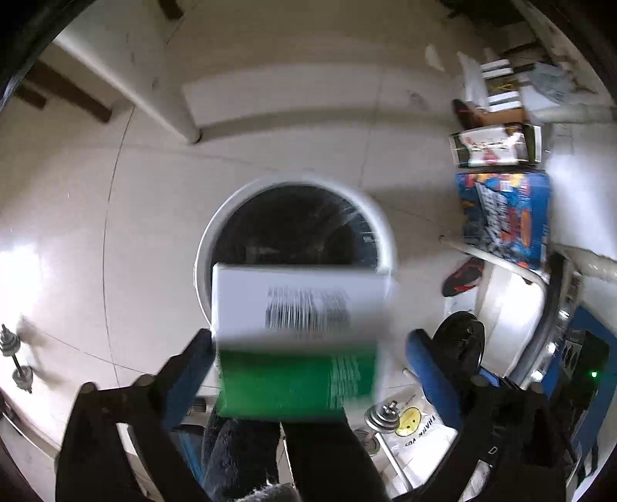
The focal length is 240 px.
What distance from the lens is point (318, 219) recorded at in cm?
37.0

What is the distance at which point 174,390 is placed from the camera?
0.061 m

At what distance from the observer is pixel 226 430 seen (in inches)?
14.42

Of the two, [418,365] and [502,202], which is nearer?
[418,365]

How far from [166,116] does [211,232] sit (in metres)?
0.199

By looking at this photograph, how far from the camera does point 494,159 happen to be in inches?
18.27

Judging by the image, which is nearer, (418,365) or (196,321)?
(418,365)

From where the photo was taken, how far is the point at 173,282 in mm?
483

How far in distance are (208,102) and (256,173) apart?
0.218m

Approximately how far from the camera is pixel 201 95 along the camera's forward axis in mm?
399

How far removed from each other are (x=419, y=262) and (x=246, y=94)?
0.645 metres

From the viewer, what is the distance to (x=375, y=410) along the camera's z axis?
0.713 m

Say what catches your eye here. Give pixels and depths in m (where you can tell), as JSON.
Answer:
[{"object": "blue carton", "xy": [505, 216], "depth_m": 0.480}, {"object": "black liner", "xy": [297, 228]}, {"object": "table leg", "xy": [185, 131], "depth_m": 0.344}]

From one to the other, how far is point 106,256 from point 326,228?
52.9 cm

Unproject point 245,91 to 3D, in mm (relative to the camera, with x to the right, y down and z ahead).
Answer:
(-149, -392, 424)

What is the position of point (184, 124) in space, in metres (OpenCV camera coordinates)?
(-0.216, -0.238, 0.316)

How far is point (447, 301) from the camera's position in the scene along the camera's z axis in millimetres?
722

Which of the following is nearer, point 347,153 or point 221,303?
point 221,303
